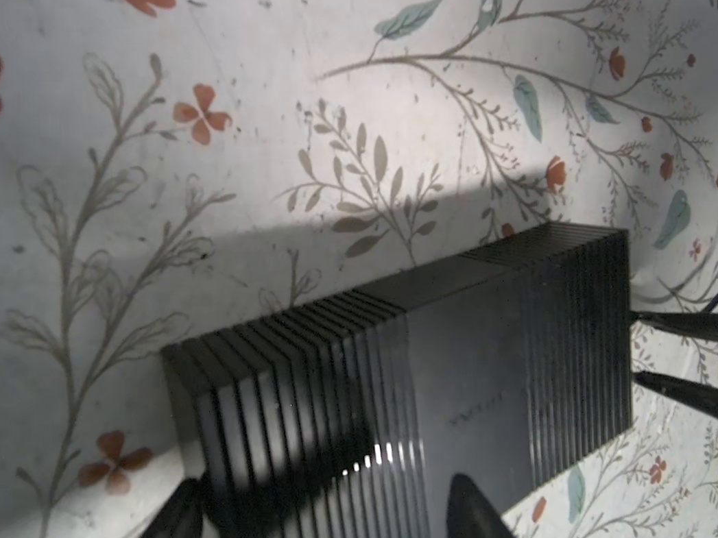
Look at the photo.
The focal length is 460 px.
Q1. am i right that pixel [57, 282] is further from camera than pixel [653, 369]
Yes or no?
A1. No.

Q2. camera to pixel [19, 194] distance pls
Measure in centimeters.
A2. 8.4 centimetres.

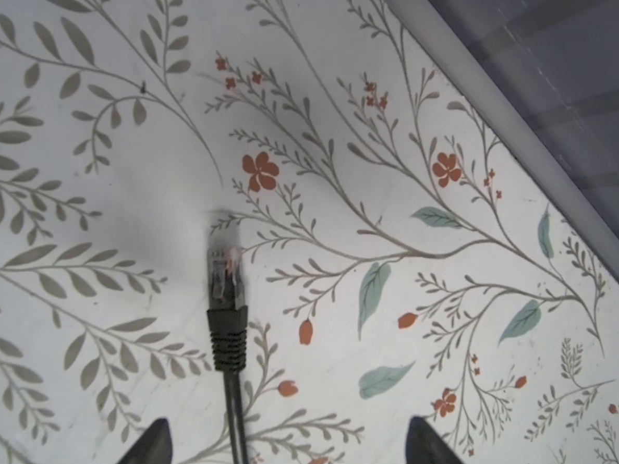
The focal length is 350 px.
Q3. am i right that pixel [549, 362] is further from camera than pixel [460, 72]
Yes or no?
A3. Yes.

Q4. camera to pixel [237, 328] distance pls
Measure in centimeters.
A4. 12.8 centimetres.

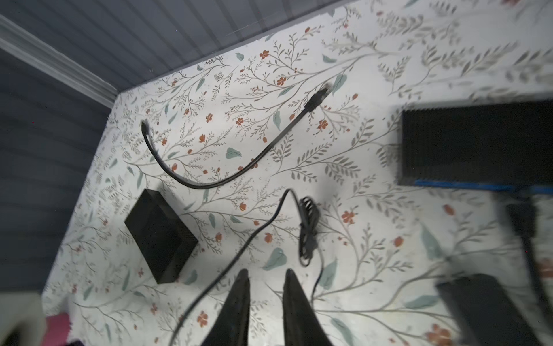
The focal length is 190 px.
Q5. am i right that pixel [217, 241] is further from camera than pixel [276, 73]
Yes or no?
A5. No.

Q6. camera to pixel [475, 113] distance pls
Measure in centimeters.
A6. 16.6 centimetres.

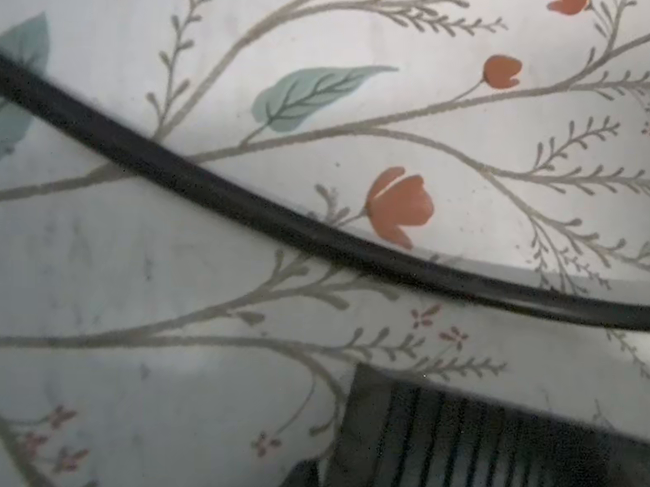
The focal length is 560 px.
Q7. am i right that pixel [477, 479] is further from camera than pixel [297, 387]
Yes or no?
A7. No.

Q8. camera to pixel [294, 337] distance pls
Measure in centimeters.
A8. 11.7 centimetres.

